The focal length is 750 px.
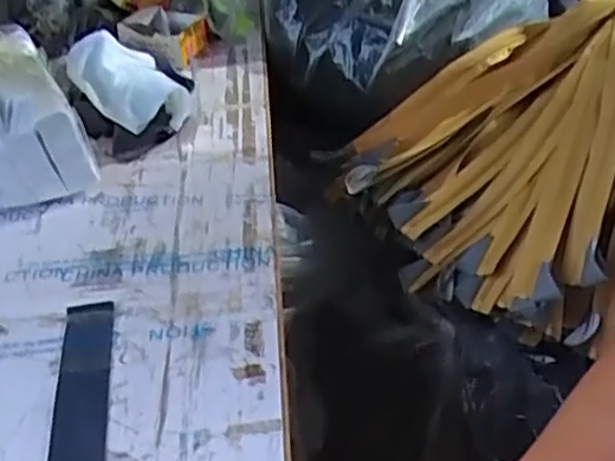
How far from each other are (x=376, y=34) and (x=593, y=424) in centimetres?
62.2

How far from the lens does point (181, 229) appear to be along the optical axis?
67.7 centimetres

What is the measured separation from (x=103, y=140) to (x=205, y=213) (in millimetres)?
160

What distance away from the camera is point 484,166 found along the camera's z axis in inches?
33.38

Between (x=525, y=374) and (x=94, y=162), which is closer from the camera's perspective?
(x=94, y=162)

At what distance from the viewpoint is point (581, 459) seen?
0.364m

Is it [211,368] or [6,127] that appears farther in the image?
[6,127]

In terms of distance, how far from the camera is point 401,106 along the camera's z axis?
0.904 m

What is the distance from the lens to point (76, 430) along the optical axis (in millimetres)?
517

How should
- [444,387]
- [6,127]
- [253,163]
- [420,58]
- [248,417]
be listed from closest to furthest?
[248,417]
[6,127]
[253,163]
[444,387]
[420,58]

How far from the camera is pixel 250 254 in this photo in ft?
2.092

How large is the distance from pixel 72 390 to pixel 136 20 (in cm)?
53.9

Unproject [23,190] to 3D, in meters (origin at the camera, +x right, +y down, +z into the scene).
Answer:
(-0.264, -0.037, 0.698)

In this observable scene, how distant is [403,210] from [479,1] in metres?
0.318

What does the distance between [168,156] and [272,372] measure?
304 mm

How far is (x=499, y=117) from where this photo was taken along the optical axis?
86.1 cm

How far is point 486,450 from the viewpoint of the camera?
0.793m

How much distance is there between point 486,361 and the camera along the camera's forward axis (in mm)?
870

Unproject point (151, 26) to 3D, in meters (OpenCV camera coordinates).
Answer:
(-0.189, -0.248, 0.921)

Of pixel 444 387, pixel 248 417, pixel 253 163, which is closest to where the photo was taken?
pixel 248 417

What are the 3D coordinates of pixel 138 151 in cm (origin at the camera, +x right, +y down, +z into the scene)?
(-17.1, -8.0, 76.2)

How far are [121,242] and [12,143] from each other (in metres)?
0.133
